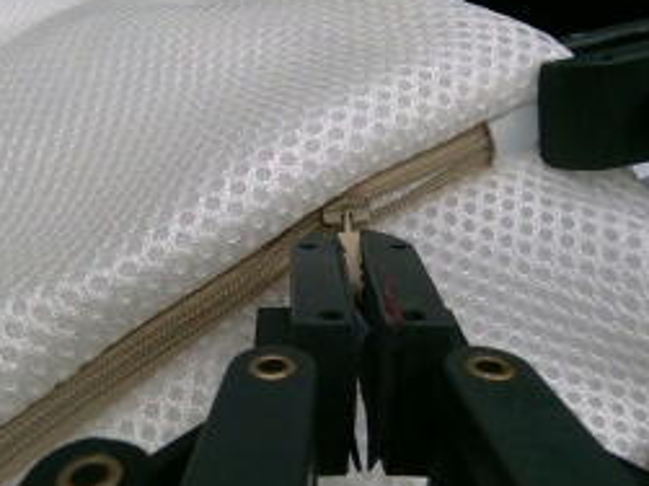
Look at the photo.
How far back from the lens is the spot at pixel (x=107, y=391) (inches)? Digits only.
4
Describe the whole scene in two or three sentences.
A black robotic gripper reaches in from the bottom of the view and pinches the pull tab of a tan zip. The zip runs diagonally across white mesh fabric with a pattern of small round holes. Another black part is visible at the upper right.
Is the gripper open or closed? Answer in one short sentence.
The gripper is nearly closed, with its jaws pinched around a small tab.
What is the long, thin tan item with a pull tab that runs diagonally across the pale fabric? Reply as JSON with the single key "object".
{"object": "zip"}
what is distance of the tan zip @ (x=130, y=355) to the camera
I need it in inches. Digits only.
4
